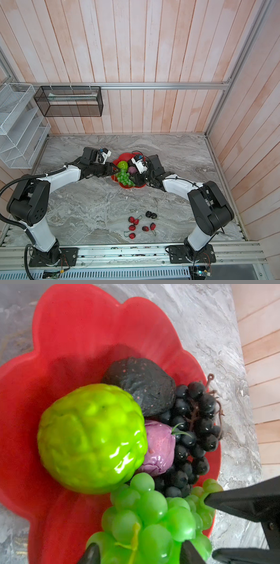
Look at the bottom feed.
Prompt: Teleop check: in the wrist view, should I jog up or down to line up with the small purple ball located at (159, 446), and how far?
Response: Up 16mm

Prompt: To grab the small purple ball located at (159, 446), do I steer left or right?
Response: Right

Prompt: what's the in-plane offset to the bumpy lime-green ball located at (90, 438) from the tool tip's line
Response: Left 26mm, then up 48mm

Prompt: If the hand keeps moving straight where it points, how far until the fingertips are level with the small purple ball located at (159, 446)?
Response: 83mm

